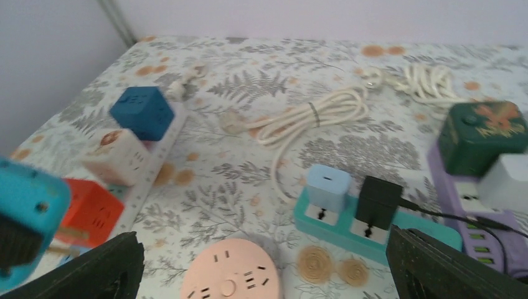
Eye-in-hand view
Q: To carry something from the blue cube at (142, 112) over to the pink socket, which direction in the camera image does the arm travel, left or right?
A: right
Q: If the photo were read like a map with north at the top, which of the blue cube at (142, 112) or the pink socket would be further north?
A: the blue cube
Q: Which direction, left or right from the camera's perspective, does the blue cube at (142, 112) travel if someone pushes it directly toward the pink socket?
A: right
